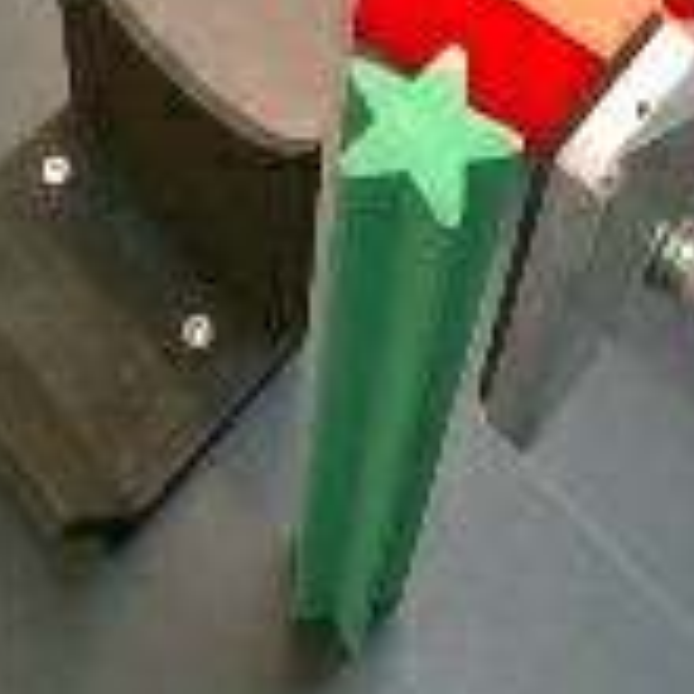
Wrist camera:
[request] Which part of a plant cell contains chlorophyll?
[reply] The chloroplast
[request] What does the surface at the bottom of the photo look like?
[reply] Smooth and dark grey
[request] What's the z-distance of the fixture near (97, 261) from the camera?
[reply] 33.9 cm or so.
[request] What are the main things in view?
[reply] A green star-shaped peg, a dark bracket with two screws, a grey metal part, and something red
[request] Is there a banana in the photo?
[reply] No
